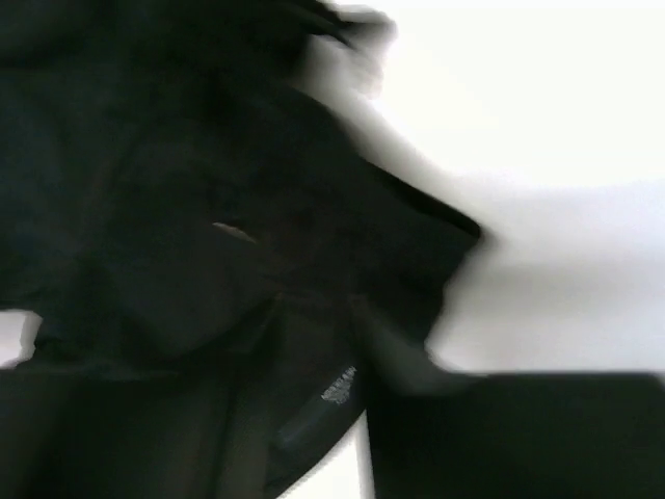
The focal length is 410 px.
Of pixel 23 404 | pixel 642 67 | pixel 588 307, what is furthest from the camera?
pixel 588 307

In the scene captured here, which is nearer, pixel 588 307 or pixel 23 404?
pixel 23 404

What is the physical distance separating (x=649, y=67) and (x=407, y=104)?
10.7cm

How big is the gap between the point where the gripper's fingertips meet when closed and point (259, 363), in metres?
0.057

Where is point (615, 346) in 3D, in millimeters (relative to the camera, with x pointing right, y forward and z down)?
(152, 217, 49)

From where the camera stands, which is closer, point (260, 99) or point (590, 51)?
point (590, 51)

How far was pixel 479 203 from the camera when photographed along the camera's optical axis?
22.1 cm

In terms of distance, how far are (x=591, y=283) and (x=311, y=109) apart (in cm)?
18.0

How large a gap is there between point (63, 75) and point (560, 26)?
306 mm

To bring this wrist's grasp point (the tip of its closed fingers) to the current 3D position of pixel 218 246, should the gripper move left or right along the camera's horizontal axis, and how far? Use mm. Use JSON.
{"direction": "left", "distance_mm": 69}

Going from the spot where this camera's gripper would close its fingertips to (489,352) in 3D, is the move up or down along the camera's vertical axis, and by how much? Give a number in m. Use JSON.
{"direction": "down", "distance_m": 0.042}

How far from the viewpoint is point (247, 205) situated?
0.857 feet

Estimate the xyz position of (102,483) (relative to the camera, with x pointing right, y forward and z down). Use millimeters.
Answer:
(-22, 38, 22)

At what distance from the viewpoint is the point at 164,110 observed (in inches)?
10.40

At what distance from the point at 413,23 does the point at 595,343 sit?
0.196m

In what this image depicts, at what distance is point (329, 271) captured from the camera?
10.07 inches

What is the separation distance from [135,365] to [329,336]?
0.172 meters

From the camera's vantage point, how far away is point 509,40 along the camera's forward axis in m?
0.192

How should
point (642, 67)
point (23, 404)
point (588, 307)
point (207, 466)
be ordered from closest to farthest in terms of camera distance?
1. point (23, 404)
2. point (207, 466)
3. point (642, 67)
4. point (588, 307)

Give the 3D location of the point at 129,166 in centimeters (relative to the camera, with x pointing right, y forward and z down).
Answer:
(-14.0, 27.8, -6.1)

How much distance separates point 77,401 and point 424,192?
0.215m

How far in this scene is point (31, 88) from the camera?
0.288 meters

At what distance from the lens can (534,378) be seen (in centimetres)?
3.4

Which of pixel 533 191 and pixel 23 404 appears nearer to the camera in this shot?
pixel 23 404

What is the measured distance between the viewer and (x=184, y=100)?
258 mm

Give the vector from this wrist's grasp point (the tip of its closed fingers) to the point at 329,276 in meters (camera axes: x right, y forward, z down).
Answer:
(0.004, 0.107, -0.004)

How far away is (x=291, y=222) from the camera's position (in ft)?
0.842
